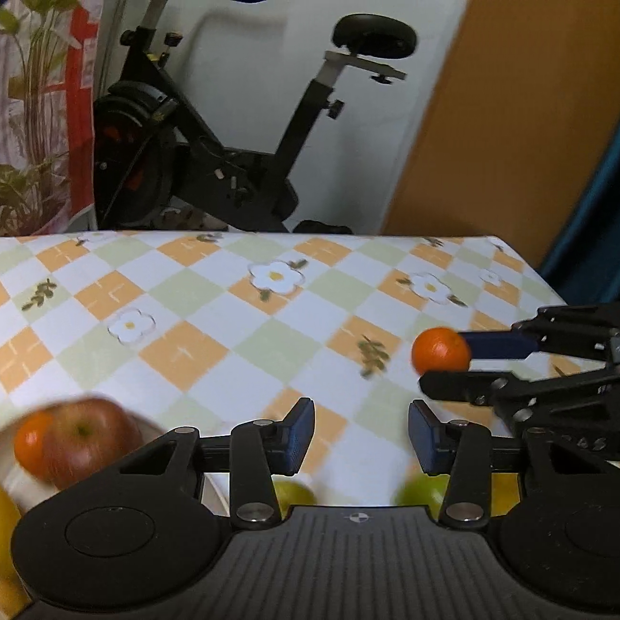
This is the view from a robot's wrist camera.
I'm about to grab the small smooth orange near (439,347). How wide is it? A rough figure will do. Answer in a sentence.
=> It's about 0.03m across.
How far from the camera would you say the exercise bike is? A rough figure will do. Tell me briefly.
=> 0.82m or so.
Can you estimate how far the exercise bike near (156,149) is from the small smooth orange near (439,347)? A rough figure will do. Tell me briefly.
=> About 1.02m.
